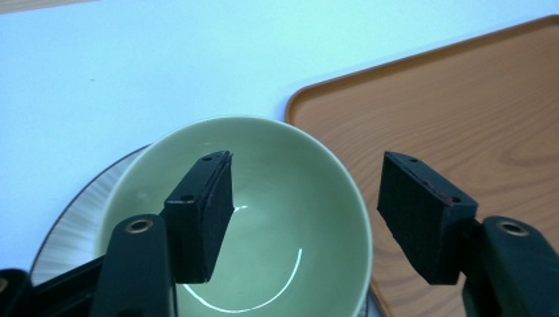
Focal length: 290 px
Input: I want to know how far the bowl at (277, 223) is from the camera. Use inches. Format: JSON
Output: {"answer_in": 7.7}
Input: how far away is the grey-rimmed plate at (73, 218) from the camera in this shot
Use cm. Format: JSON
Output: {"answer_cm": 16.5}
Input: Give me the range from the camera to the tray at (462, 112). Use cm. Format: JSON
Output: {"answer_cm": 26.4}
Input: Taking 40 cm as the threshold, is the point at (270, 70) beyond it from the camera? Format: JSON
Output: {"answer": false}
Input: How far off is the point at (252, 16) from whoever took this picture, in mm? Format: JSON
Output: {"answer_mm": 291}
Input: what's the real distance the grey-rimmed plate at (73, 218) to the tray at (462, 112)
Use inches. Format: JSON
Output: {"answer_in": 12.4}
